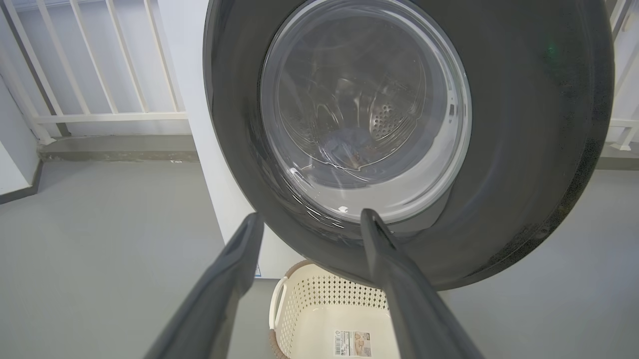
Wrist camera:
[request] What's the depth to the white railing at (100, 75) (cm)?
[reply] 103
[request] Find the distance between the point at (119, 79) and the camera. Measure in cm.
[reply] 104
[request] Now find how far the point at (201, 60) is from the white railing at (100, 75). Measure in cm.
[reply] 107
[request] Which lies at a shorter distance from the camera: the point at (326, 75) or the point at (165, 199)?
[reply] point at (326, 75)
[request] Along the viewing direction, how far away is the point at (315, 313) (cm)?
[reply] 55
[request] dist the point at (326, 75) to the point at (165, 199) (cm)?
[reply] 85
